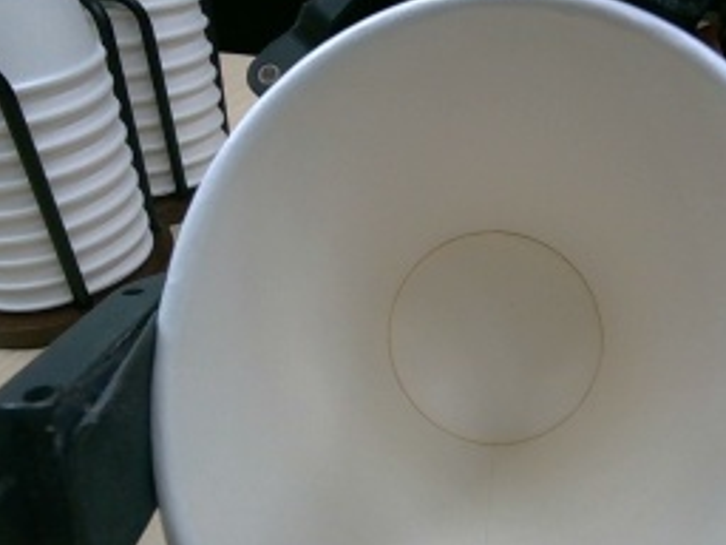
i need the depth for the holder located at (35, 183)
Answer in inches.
9.4 inches
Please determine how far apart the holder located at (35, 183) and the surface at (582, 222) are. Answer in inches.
8.4 inches
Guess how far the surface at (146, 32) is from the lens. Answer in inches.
11.5 inches
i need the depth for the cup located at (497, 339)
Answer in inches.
5.4 inches
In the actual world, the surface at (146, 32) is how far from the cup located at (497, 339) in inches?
9.5 inches
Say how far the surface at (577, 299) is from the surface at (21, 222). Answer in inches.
8.7 inches
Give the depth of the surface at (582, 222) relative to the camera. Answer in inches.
4.1 inches
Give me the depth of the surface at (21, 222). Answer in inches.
9.9 inches
